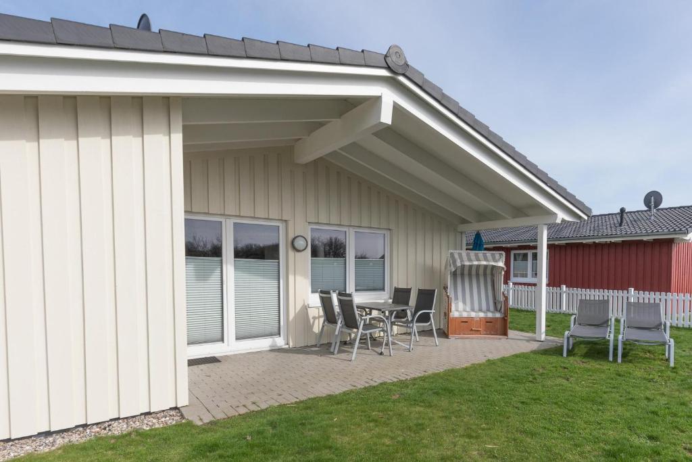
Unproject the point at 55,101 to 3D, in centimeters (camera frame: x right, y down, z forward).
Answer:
(-236, -105, 318)

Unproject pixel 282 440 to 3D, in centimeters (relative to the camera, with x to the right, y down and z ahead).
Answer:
(-51, 170, 320)

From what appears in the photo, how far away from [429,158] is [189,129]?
3560 millimetres

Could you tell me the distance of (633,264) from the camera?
12328 mm

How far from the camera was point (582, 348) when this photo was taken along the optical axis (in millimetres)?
6723

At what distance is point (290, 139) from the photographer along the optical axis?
20.0 ft

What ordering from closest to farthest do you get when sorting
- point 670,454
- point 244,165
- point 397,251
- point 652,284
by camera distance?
point 670,454 → point 244,165 → point 397,251 → point 652,284

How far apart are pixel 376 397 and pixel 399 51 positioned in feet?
12.7

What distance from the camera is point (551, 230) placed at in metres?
15.7

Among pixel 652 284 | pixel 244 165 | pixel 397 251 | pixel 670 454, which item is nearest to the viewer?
pixel 670 454

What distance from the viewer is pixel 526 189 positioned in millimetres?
6449

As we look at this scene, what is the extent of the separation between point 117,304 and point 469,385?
384 centimetres

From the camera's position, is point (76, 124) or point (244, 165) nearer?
point (76, 124)

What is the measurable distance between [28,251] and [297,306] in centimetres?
413

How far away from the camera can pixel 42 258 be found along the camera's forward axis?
10.3 feet

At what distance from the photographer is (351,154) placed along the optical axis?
6527 millimetres

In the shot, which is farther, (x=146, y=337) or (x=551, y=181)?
(x=551, y=181)

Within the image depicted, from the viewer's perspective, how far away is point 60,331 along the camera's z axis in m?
3.18

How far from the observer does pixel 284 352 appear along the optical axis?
6.32 m

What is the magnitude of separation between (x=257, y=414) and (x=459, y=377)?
102 inches

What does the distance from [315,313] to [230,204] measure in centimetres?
241

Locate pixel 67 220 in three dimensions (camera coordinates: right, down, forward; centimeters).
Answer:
(-228, -9, 322)

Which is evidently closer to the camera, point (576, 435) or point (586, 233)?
point (576, 435)
